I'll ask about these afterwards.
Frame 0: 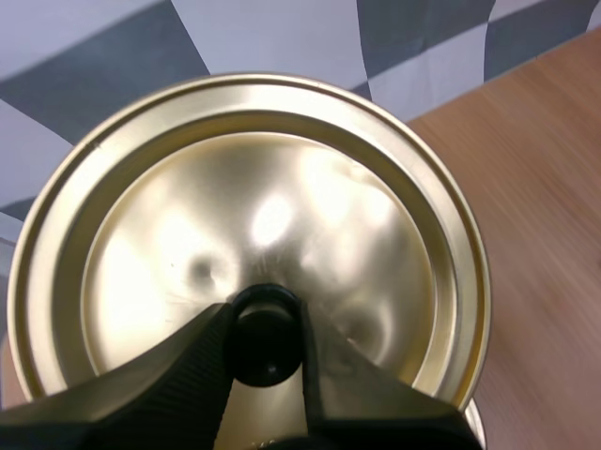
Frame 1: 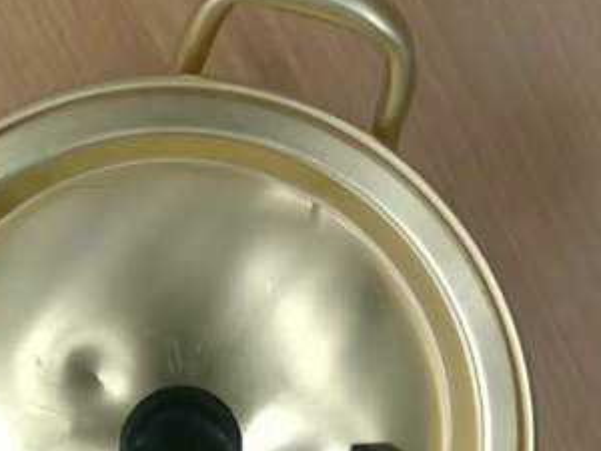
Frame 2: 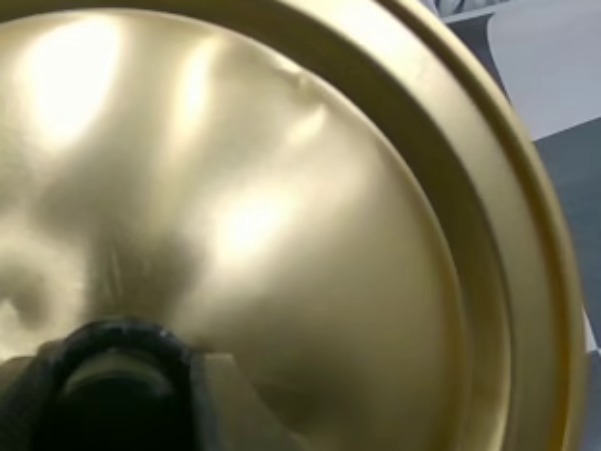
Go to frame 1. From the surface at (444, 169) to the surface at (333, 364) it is 10.3 centimetres.
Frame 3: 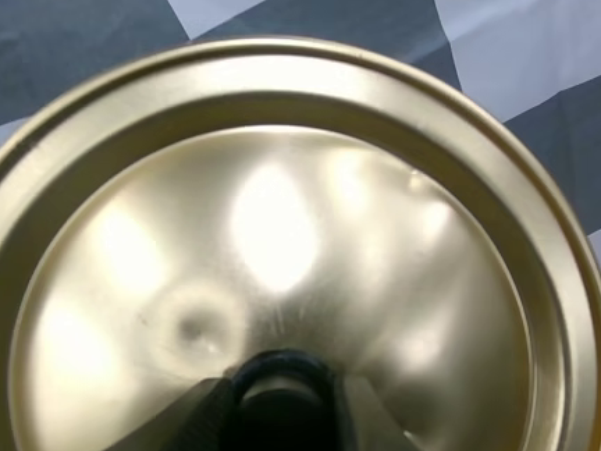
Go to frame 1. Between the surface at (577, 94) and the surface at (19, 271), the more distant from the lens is the surface at (577, 94).
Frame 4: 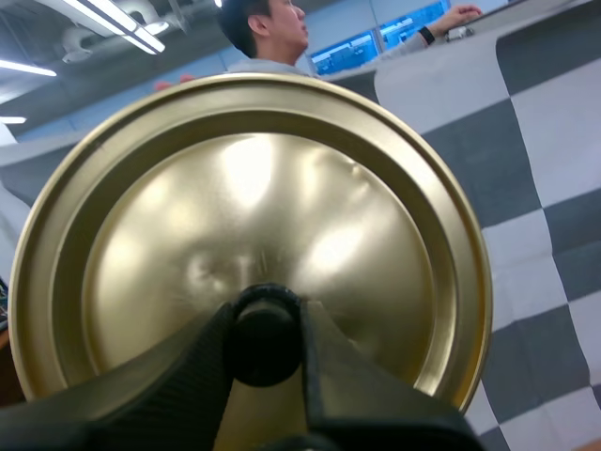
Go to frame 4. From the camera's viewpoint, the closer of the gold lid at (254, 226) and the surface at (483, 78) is the gold lid at (254, 226).
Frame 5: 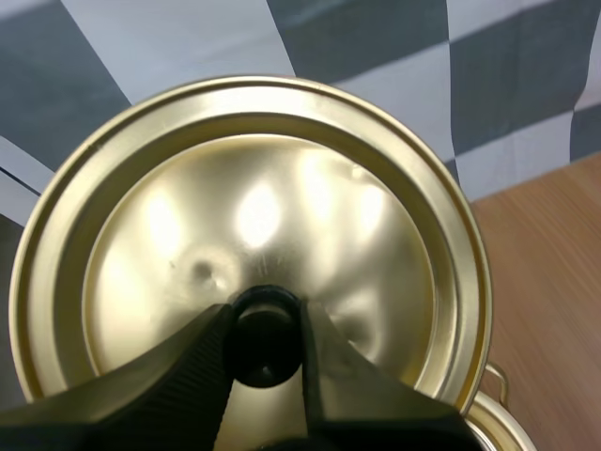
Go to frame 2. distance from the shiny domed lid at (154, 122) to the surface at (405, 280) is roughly 6.1 centimetres
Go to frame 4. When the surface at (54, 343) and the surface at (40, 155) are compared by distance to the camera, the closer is the surface at (54, 343).
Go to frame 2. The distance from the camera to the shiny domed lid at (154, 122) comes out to 14.9 centimetres.
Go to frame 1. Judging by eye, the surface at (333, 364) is 18.3 centimetres from the camera.
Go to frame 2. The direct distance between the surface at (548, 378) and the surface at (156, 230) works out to 8.4 centimetres.
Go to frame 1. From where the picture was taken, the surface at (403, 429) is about 18.6 centimetres away.
